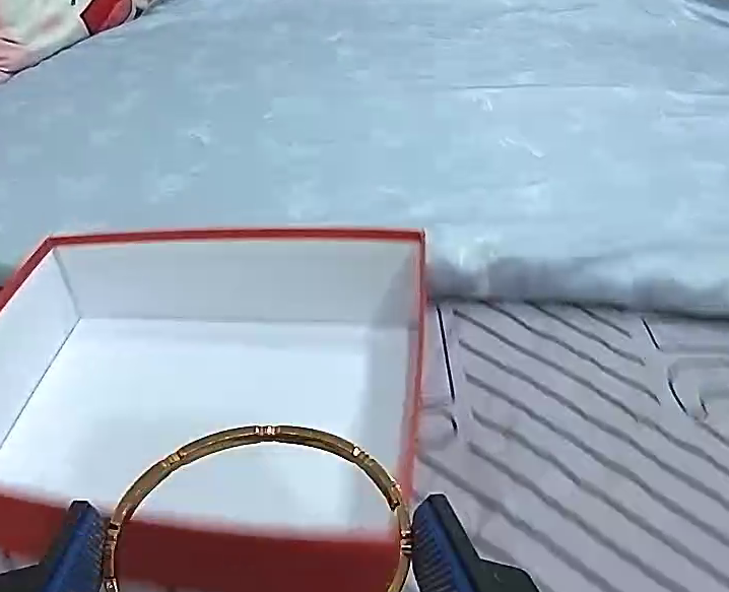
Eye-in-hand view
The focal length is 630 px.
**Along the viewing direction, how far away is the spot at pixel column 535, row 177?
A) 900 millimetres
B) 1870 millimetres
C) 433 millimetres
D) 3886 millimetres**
C)

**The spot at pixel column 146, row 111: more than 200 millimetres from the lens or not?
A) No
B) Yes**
B)

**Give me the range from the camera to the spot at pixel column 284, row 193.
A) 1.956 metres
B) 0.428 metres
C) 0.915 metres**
B)

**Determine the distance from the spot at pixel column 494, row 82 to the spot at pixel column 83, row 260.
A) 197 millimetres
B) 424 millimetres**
B)

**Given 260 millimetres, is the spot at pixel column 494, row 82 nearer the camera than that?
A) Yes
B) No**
B)

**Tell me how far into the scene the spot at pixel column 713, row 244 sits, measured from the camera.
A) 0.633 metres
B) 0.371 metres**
B)

